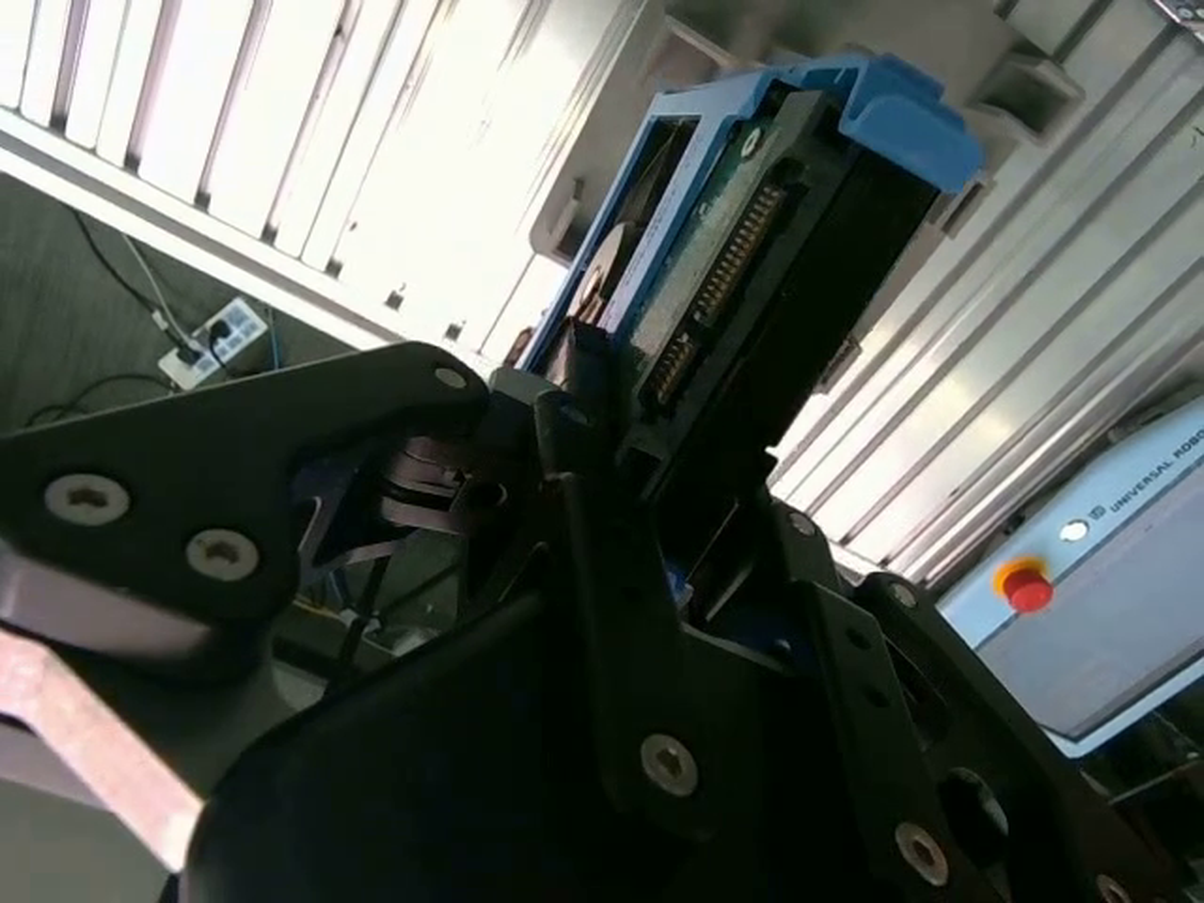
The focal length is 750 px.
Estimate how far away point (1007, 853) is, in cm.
8.7
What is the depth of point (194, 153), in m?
0.41
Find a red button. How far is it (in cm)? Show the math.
Position in the image: (1026, 591)
Edges: (1010, 573), (1043, 607)
Size in the image = √((1043 - 1010)² + (607 - 573)²) = 47 px
Actual size ≈ 3.0 cm
Depth = focal length · actual size / size in the image = 750 · 3.0 / 47 = 47.9 cm
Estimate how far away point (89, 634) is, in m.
0.06
